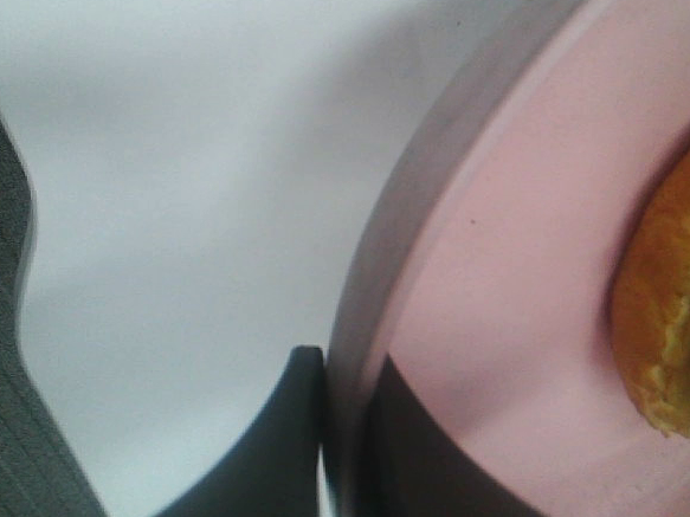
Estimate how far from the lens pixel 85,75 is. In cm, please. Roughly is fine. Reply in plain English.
From where the picture was taken, pixel 85,75 is about 16 cm away.
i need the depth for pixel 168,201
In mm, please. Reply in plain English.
From the lens, pixel 168,201 is about 186 mm away.
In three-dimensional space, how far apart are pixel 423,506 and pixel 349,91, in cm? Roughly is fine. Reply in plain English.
The segment joining pixel 423,506 and pixel 349,91 has a length of 16 cm.
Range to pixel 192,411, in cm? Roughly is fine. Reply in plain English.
Measured from the camera, pixel 192,411 is 22 cm away.
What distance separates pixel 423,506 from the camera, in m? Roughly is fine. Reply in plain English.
The camera is separated from pixel 423,506 by 0.07 m.
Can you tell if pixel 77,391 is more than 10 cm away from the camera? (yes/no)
Yes.
